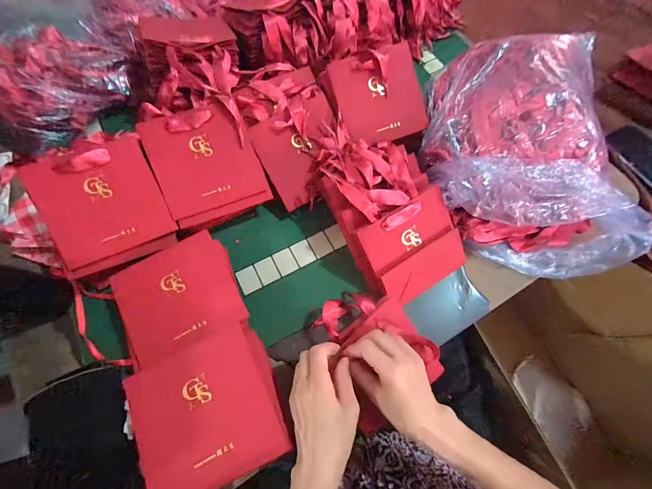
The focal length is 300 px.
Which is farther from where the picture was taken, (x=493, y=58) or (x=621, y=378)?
(x=621, y=378)

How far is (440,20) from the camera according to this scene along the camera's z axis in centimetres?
62.4

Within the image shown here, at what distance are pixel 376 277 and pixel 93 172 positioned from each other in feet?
1.32

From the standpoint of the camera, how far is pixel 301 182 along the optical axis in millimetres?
487

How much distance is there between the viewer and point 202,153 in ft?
1.42

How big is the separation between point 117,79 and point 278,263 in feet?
1.39

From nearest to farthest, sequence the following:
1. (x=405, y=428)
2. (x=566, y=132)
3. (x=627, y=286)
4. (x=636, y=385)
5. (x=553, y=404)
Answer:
(x=405, y=428) < (x=566, y=132) < (x=627, y=286) < (x=636, y=385) < (x=553, y=404)

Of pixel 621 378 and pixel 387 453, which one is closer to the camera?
pixel 387 453

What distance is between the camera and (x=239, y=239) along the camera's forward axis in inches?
19.42

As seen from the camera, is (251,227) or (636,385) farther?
(636,385)

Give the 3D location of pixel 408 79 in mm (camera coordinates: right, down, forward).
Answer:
(135, -269, 491)

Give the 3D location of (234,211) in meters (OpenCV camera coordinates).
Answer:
(-0.138, -0.050, 0.454)

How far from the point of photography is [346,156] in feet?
1.44

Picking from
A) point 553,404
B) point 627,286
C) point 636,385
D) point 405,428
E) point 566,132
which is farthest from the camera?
point 553,404

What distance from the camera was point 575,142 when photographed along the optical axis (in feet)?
1.31

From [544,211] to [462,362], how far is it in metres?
0.29

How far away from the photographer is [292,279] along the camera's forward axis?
1.523 feet

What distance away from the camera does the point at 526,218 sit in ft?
1.34

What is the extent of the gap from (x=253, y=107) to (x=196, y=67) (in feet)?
0.41

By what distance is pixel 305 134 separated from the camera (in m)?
0.47

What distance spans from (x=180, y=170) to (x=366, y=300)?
320 millimetres

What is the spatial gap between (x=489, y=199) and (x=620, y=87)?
18.95 inches

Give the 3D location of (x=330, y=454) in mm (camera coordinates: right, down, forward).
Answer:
(5, 209, 300)
